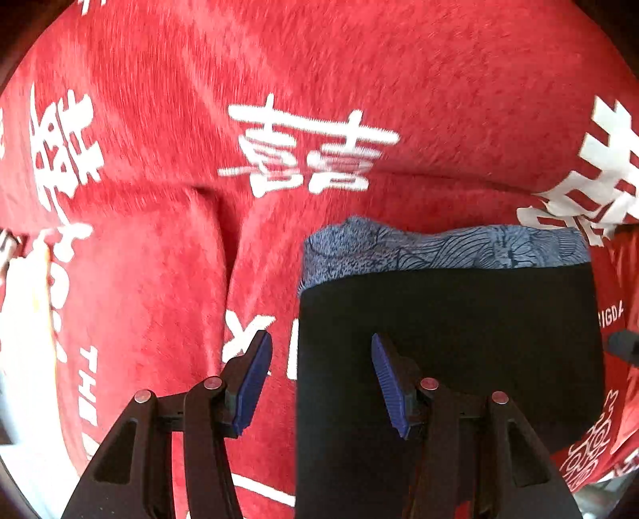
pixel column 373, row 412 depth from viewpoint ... 0.11 m
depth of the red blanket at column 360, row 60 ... 0.13 m
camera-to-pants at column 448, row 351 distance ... 0.11 m
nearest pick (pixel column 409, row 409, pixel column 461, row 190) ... Pixel column 409, row 409
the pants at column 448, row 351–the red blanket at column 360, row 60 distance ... 0.20 m
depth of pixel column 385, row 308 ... 0.13 m
